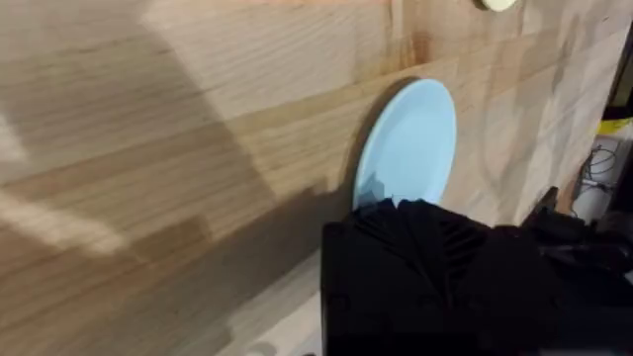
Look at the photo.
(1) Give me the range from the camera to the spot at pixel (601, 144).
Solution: roughly 210.6 cm
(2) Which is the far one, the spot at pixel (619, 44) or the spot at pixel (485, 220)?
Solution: the spot at pixel (619, 44)
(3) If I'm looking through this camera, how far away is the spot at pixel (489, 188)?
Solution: roughly 38.5 cm
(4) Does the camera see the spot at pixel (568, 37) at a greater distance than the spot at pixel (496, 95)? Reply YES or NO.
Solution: YES
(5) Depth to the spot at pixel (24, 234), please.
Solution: roughly 9.6 cm
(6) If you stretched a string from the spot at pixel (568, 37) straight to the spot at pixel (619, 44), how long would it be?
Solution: roughly 48.2 cm
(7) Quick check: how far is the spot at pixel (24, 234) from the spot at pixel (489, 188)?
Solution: roughly 39.2 cm
